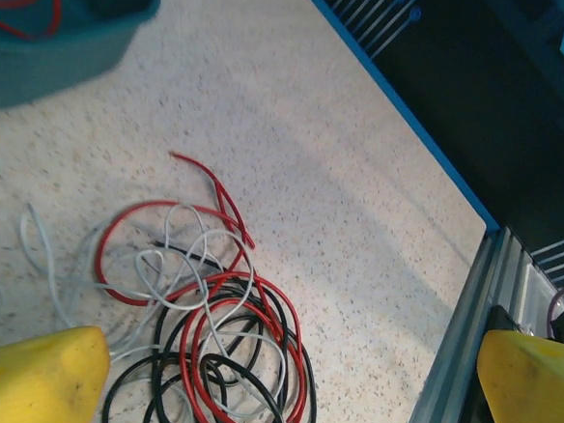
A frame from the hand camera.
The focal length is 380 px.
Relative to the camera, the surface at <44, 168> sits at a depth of 0.222 meters.
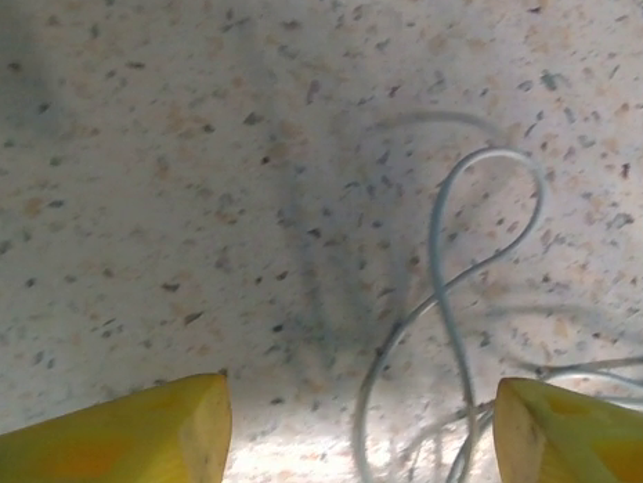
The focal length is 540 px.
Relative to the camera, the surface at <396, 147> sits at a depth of 0.114 meters.
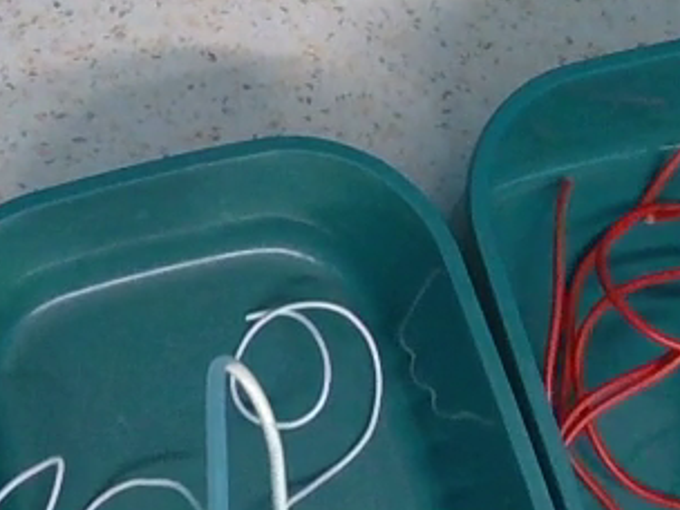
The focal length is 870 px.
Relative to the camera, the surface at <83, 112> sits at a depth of 0.322 meters.
